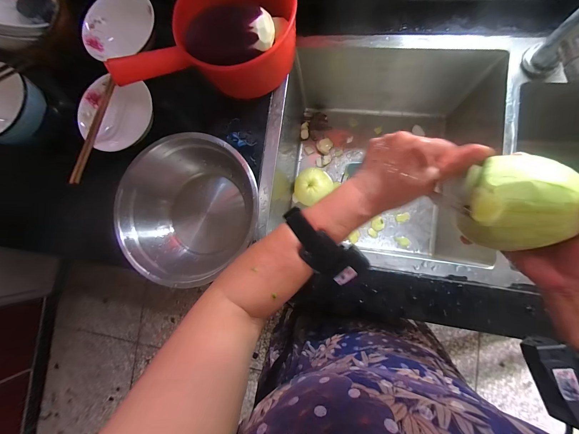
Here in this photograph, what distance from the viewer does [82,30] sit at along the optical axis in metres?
0.456

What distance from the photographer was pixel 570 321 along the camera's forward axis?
23.6 cm

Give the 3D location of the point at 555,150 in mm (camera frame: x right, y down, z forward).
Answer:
(654, -163, 600)

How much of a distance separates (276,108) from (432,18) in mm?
308

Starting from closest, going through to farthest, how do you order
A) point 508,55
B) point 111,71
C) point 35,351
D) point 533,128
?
point 111,71
point 508,55
point 533,128
point 35,351

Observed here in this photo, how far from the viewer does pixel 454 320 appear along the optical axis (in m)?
0.372

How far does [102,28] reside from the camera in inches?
18.68

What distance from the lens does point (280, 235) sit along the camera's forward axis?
25.9cm

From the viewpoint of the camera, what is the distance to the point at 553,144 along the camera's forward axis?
602mm

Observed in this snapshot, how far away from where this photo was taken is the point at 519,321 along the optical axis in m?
0.354

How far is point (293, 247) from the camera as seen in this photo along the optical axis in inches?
9.95

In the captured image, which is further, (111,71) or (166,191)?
(166,191)

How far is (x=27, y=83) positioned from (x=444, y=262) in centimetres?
77.6

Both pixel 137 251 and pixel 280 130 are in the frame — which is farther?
pixel 280 130

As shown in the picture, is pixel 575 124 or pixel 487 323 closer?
pixel 487 323

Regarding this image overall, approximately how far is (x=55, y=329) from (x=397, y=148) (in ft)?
5.540

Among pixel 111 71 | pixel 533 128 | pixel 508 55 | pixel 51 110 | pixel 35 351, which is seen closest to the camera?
pixel 111 71

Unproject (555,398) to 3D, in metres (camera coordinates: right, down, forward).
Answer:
(0.238, 0.162, 0.219)

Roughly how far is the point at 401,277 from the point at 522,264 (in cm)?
15.4

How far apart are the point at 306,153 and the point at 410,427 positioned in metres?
0.581

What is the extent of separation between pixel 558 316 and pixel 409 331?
0.763 ft

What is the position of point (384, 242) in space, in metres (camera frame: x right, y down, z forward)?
(0.232, 0.062, 0.598)

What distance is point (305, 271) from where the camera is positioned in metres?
0.260
